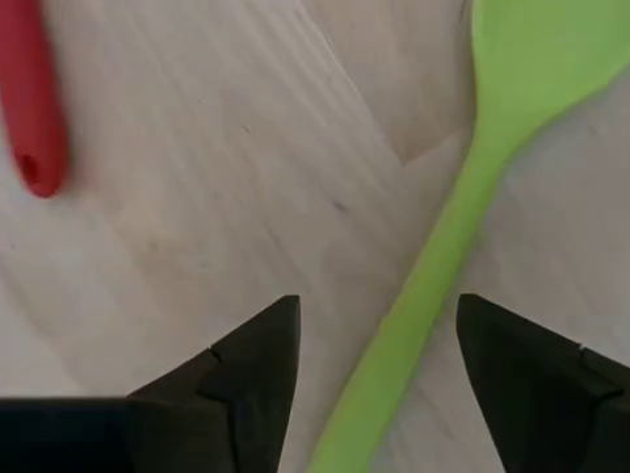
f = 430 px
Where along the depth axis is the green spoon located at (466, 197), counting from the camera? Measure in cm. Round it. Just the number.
11
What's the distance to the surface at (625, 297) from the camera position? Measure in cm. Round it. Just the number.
12
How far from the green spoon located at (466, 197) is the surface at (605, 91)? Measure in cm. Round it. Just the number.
5
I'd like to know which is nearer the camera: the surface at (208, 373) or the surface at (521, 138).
surface at (208, 373)
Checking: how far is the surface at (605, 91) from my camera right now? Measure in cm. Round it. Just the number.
11
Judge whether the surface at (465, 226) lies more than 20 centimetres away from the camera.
no
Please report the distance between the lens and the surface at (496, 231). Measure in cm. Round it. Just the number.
12
